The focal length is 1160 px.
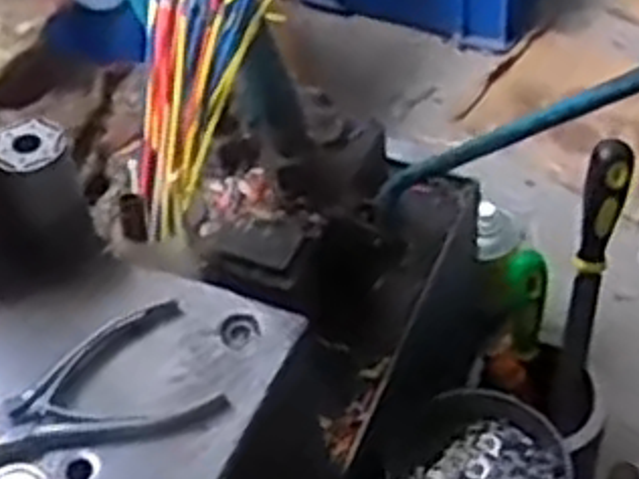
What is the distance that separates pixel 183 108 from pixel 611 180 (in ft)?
1.04

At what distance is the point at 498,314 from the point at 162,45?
426 millimetres

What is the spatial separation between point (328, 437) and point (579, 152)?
61.7 centimetres

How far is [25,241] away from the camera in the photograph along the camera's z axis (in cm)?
61.4

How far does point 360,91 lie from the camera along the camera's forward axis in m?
1.36

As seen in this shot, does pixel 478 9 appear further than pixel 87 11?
Yes

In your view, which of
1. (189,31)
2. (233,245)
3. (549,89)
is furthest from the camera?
(549,89)

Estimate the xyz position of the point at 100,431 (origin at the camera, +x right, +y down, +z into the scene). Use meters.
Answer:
(-0.101, 0.089, 0.559)

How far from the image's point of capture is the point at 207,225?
761 millimetres

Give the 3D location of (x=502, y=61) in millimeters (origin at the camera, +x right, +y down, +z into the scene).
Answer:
(224, -219, 1404)

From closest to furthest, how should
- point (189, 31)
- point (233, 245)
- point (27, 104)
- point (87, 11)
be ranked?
point (189, 31) → point (233, 245) → point (27, 104) → point (87, 11)

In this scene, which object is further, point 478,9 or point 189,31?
point 478,9

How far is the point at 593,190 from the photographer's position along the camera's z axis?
830 mm

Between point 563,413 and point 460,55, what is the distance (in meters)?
0.60

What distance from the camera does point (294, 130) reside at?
2.410 ft

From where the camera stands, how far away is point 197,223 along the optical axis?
2.485 feet

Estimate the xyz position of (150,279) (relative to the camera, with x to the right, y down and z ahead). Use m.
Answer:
(-0.089, 0.021, 0.631)

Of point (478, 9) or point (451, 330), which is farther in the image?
point (478, 9)

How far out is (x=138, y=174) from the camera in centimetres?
70.9

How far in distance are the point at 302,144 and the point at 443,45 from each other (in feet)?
2.35

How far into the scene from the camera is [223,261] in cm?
73.8

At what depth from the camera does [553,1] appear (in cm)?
137.6

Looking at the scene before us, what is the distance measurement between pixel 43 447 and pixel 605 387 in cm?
65.5
